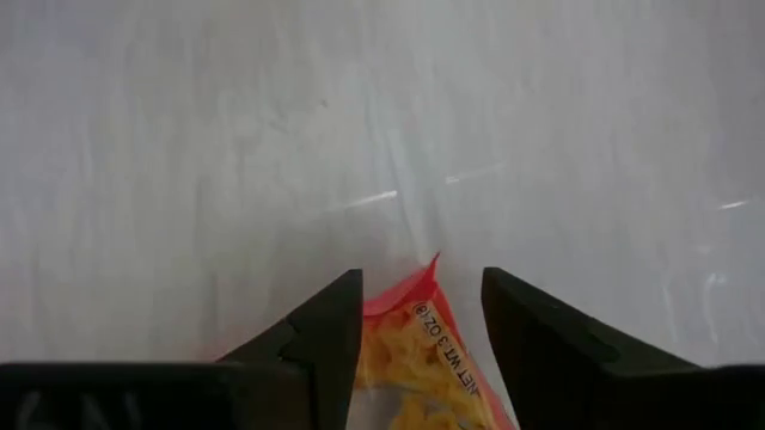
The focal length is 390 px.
vertical aim offset for the red-trimmed noodle packet at column 418, row 358, gripper frame - down 1.8 cm
TCP lateral offset to the red-trimmed noodle packet at column 418, row 358 - left 0.1 cm
